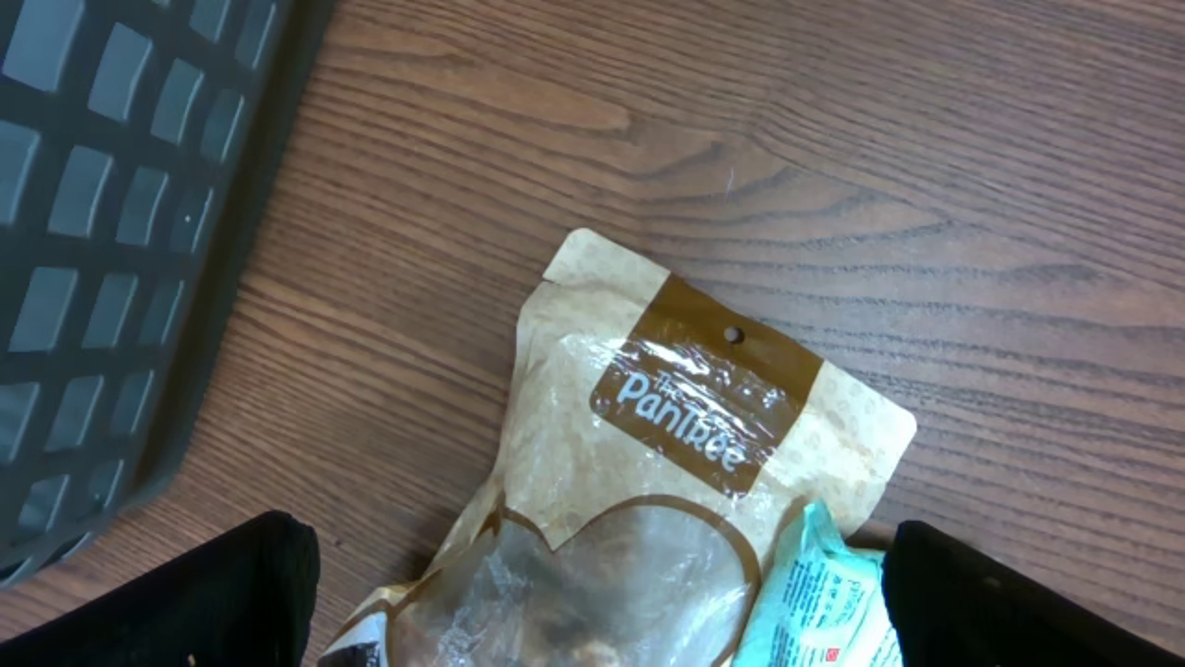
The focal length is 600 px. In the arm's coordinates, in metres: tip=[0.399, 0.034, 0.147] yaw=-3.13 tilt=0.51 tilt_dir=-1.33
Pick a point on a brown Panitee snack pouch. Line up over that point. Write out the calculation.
Brown Panitee snack pouch: pixel (689, 427)
Where the gripper would land: (636, 440)
Error right in the image ≈ 0.020 m
Error up in the image ≈ 0.005 m
Image right, in the arm's axes = (cos(yaw), sin(yaw)) = (cos(-3.13), sin(-3.13)) = (-1.000, -0.012)
Image up, in the arm's axes = (-sin(yaw), cos(yaw)) = (0.012, -1.000)
Move = error right × image right + error up × image up = 0.020 × (-1.000, -0.012) + 0.005 × (0.012, -1.000) = (-0.020, -0.005) m
Goal = tip + move = (0.399, 0.034) + (-0.020, -0.005) = (0.379, 0.029) m
Distance to move = √((-0.020)² + (-0.005)²) = 0.021 m
Lined up already (within 0.02 m)? 0.021 ≥ 0.02, so no
